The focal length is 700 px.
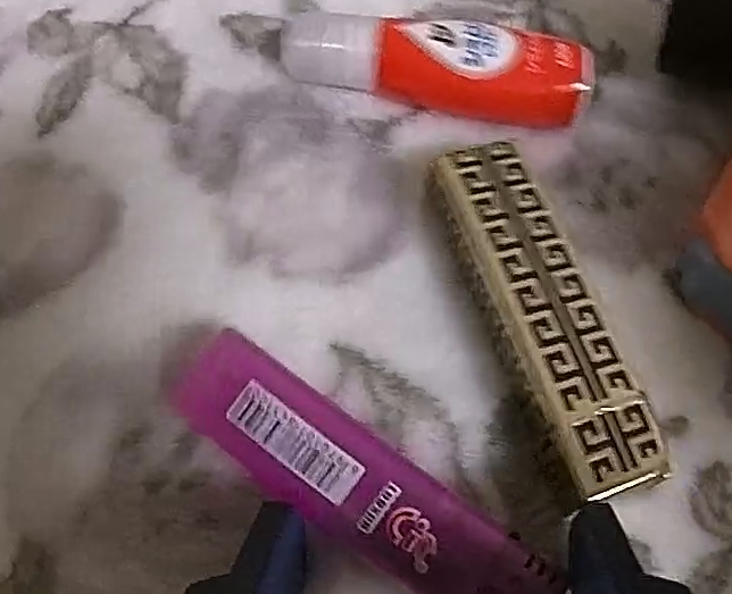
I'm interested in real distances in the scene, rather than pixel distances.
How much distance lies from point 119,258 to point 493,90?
0.308 ft

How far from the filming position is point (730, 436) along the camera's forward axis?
13.5cm

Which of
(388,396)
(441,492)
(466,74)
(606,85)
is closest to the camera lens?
(441,492)

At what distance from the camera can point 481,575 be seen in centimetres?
11.0

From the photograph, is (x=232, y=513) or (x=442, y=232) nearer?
(x=232, y=513)

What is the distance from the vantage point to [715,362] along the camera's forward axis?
0.14 m

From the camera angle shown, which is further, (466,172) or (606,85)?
(606,85)

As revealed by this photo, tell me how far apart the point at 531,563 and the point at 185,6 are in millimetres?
173

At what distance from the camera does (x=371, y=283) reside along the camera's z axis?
14.8cm

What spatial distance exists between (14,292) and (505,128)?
0.12 m

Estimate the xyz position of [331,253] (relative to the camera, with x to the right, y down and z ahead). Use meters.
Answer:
(-0.008, -0.009, 0.151)

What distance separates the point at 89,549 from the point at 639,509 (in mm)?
108

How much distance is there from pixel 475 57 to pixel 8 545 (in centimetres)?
14.8

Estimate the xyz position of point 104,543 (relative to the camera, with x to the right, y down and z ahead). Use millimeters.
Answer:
(-50, 45, 120)

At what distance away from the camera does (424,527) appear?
0.11m

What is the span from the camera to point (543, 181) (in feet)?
0.54

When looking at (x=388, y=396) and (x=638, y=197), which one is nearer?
(x=388, y=396)

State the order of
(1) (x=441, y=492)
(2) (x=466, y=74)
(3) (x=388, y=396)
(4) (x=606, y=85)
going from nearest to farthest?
(1) (x=441, y=492)
(3) (x=388, y=396)
(2) (x=466, y=74)
(4) (x=606, y=85)

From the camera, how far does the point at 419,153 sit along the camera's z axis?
165 millimetres

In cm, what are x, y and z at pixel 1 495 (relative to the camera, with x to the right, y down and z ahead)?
(-7.4, 3.8, 12.2)

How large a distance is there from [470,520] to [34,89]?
157 mm

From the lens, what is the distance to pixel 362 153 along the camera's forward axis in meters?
0.16

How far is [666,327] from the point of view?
147mm
